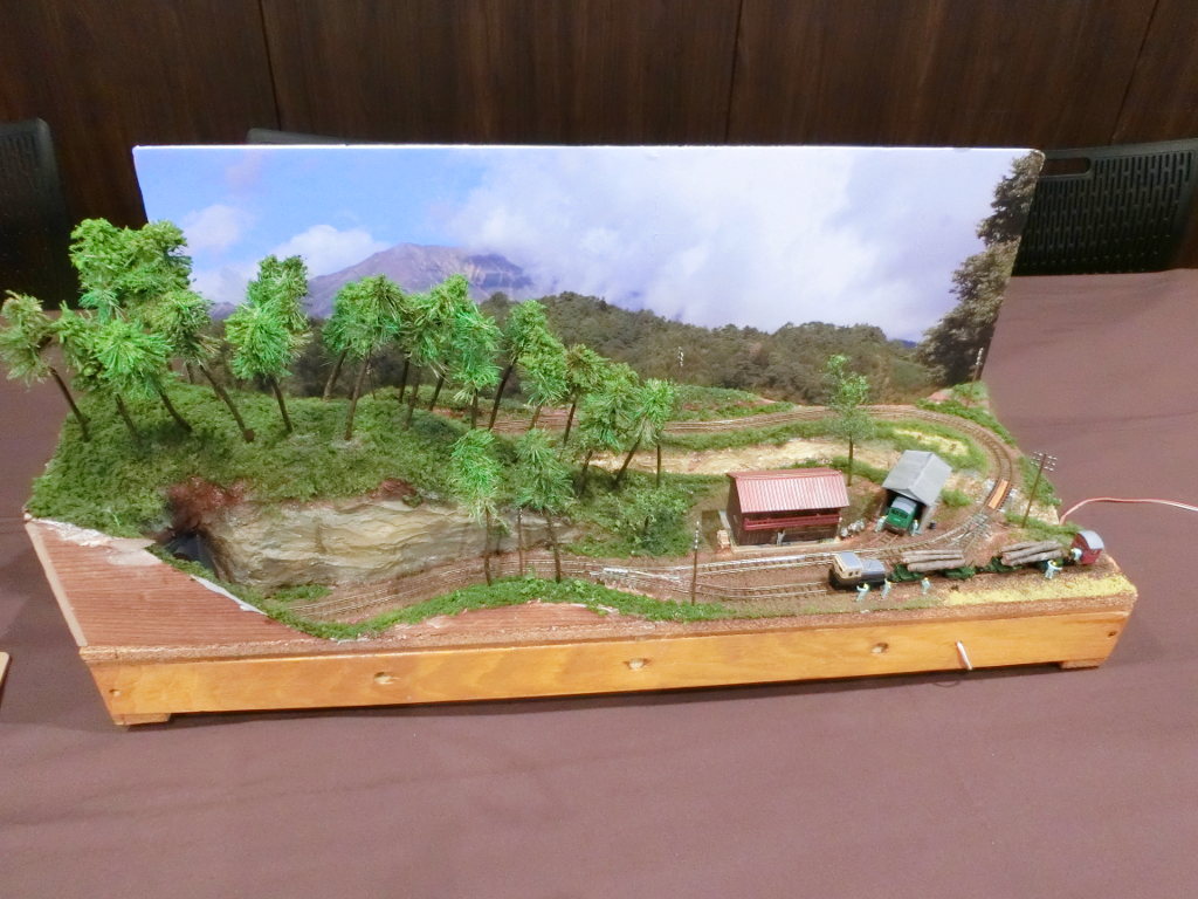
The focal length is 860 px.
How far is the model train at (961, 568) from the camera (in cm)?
78.6
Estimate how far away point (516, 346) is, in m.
0.777
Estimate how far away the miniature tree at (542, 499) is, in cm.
70.5
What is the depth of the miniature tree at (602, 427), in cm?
79.7
